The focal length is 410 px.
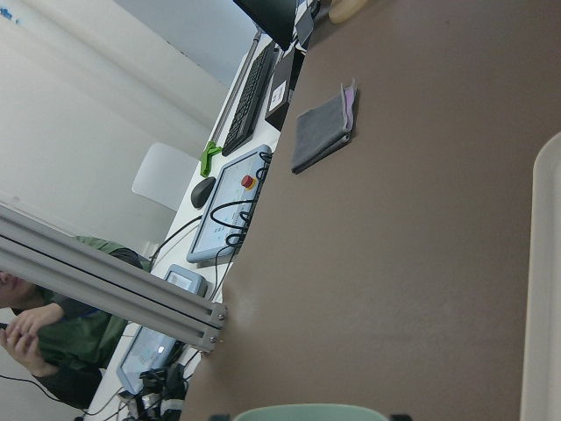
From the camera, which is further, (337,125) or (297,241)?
(337,125)

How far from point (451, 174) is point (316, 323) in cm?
21.2

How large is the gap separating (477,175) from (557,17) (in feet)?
0.60

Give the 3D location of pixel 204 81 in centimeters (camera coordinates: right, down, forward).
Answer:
(-44.2, -76.4, 236.3)

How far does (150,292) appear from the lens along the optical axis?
53.6 cm

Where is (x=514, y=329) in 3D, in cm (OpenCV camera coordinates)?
(16.8, 8.4, 29.4)

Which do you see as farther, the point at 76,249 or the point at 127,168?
the point at 127,168

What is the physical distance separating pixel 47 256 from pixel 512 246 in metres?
0.48

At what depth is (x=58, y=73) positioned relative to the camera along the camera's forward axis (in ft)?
8.08

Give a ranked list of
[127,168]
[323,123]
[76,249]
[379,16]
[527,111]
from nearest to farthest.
[527,111] < [76,249] < [323,123] < [379,16] < [127,168]

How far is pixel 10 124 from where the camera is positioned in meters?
2.30

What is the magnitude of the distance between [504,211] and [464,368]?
0.14 m

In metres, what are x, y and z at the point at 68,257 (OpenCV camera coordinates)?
(-0.253, 0.053, 0.485)

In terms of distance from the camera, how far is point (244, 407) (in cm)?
47.2

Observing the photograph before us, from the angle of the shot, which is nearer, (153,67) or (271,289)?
(271,289)

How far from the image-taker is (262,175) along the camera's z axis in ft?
2.81

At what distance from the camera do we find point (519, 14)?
1.463ft

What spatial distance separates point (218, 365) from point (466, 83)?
0.47m

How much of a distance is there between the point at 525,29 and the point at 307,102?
390 mm

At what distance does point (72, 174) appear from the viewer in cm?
244.7

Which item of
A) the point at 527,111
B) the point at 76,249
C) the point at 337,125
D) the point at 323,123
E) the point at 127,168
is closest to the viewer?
the point at 527,111

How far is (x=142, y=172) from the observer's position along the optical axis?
204.2cm

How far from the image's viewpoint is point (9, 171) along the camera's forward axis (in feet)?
7.41
